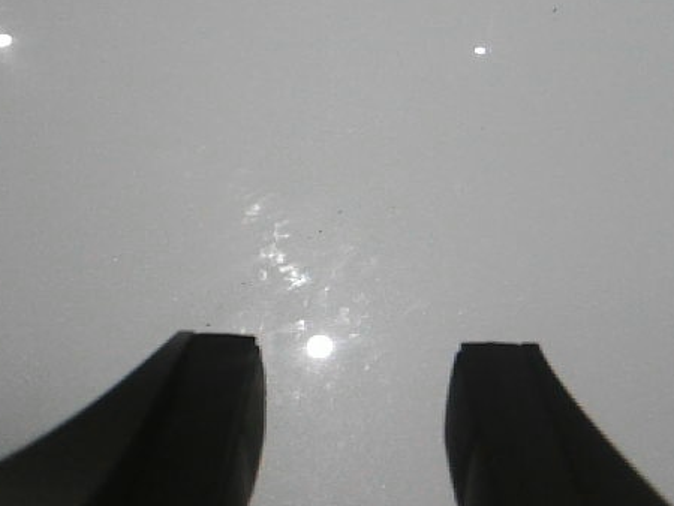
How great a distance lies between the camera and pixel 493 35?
20.47 inches

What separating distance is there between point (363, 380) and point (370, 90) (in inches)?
8.44

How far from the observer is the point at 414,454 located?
32.7 centimetres

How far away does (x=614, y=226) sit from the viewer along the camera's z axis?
0.408 metres

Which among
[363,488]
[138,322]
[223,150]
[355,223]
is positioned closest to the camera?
[363,488]

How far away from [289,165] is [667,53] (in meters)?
0.283

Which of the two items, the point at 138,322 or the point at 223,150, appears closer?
the point at 138,322

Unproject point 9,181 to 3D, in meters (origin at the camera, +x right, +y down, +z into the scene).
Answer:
(-0.188, -0.041, 0.432)

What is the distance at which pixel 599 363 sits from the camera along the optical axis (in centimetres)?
35.5

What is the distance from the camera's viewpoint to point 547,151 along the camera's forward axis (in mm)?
445

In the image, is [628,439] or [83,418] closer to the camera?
[83,418]

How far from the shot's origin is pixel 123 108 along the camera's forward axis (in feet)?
1.546

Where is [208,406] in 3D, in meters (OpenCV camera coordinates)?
(-0.017, 0.020, 0.099)

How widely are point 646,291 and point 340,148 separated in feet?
0.629

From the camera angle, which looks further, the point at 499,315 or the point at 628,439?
the point at 499,315

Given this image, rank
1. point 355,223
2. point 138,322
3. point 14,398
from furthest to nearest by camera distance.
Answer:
point 355,223 > point 138,322 > point 14,398

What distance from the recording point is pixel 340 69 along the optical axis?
496 millimetres

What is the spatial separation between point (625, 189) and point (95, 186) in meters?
0.308

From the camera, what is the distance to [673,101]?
0.475m

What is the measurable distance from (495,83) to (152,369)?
1.393 ft

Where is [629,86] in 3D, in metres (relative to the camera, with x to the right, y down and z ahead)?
(0.196, -0.112, 0.485)

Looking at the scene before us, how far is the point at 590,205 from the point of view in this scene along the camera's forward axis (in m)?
0.418

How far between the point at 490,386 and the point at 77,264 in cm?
33.1
